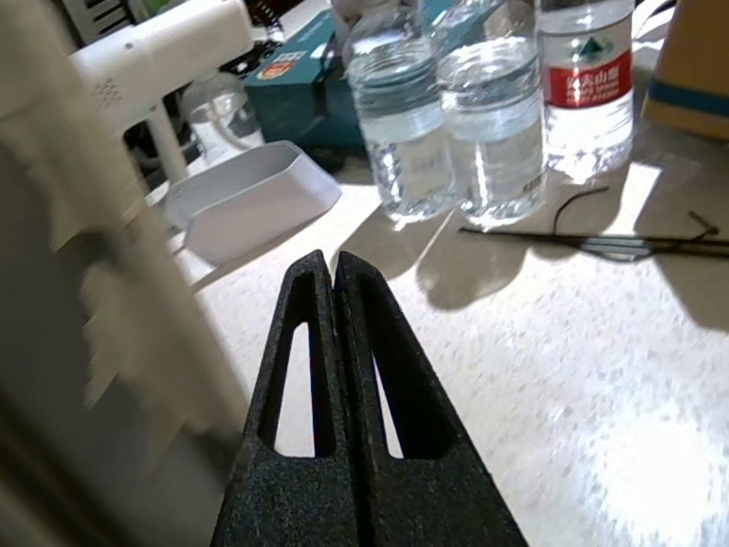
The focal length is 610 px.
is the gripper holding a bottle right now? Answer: no, the gripper's jaws are closed with nothing between them.
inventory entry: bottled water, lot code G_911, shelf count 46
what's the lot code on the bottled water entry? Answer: the lot code is G_911.
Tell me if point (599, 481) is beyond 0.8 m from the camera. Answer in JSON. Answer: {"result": false}
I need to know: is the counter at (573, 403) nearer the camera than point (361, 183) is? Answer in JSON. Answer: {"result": true}
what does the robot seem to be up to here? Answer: possibly reaching over a cluttered tabletop
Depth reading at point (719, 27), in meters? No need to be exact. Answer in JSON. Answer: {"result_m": 0.41}
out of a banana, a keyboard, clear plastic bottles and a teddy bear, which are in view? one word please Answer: bottles
